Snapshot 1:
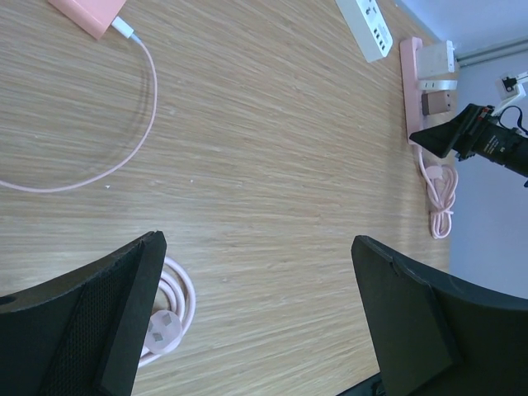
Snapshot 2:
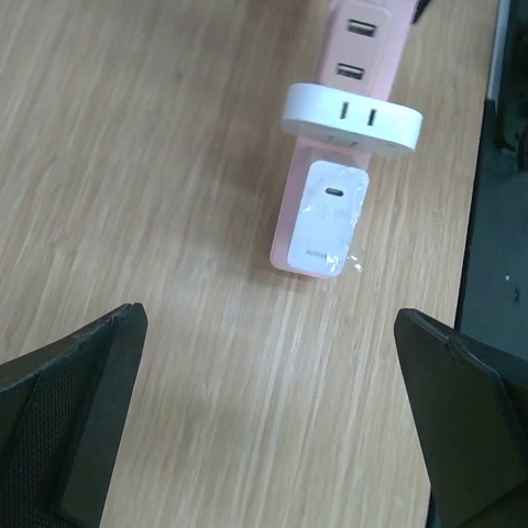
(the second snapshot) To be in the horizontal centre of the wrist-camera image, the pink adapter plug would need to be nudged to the left.
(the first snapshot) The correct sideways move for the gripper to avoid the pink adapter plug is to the right.
